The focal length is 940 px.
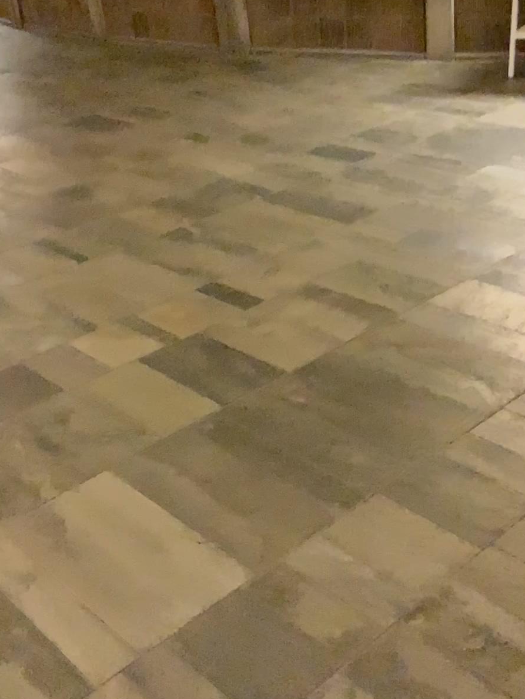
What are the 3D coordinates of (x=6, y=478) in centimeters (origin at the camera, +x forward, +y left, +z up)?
(248, 66, -33)

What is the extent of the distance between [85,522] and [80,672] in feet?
1.54

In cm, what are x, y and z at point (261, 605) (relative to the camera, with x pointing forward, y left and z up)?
(197, 0, -52)

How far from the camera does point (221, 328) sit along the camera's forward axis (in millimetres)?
3145

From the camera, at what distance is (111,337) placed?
317 centimetres

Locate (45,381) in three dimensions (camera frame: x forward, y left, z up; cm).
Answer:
(294, 67, -10)

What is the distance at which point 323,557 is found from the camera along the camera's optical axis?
81.8 inches

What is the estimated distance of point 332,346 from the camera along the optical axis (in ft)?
9.68

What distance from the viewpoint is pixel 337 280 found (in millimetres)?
3409

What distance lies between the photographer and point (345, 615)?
192 centimetres

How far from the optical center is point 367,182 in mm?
4416

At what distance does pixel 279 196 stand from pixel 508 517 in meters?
2.53

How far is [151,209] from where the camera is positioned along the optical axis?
4.34m

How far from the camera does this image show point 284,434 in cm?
254
